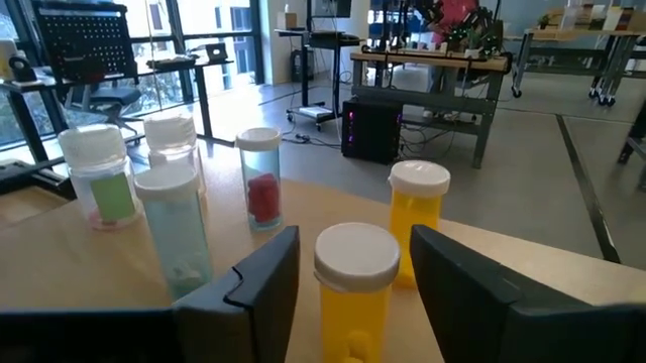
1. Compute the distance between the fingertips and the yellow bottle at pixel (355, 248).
10mm
